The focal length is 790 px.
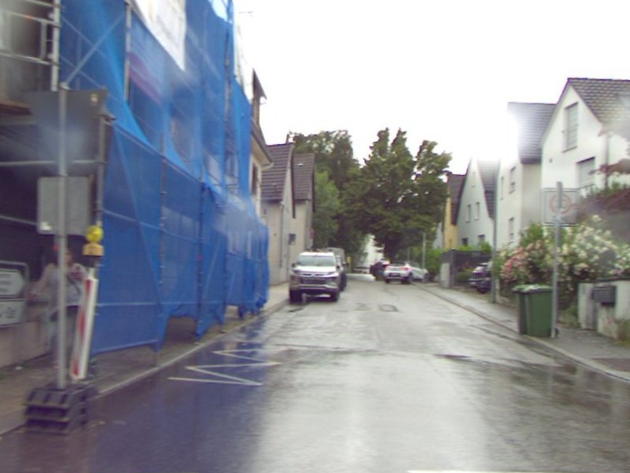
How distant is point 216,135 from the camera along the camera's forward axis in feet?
56.4

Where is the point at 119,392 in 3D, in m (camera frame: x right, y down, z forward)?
(-2.16, 1.66, 8.41)

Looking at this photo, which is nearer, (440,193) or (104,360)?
(104,360)

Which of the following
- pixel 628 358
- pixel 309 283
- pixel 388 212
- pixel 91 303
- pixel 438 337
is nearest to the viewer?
pixel 91 303

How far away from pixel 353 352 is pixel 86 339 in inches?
232

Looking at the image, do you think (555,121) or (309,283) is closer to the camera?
(309,283)

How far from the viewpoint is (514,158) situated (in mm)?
49859

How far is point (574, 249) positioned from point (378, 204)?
45.6m

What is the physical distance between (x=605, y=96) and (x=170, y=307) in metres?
32.8

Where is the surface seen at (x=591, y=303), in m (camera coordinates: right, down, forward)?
(6.17, 1.52, 19.47)

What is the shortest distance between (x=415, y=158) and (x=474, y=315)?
4458 cm

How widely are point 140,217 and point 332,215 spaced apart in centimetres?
6586

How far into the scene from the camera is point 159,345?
12.4 metres

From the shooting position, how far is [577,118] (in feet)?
136

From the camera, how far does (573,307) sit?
20130 mm

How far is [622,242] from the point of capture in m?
19.3

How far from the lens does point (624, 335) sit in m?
16.9

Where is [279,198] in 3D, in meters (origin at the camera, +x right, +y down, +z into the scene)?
(-2.00, -1.96, 42.98)

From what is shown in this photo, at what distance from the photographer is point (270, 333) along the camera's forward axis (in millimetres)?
15484

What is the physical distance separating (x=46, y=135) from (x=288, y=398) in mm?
3752

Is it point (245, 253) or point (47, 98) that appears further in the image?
point (245, 253)

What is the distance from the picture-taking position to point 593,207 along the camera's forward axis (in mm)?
20866

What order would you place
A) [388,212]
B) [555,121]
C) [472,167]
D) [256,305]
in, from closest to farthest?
[256,305] < [555,121] < [388,212] < [472,167]
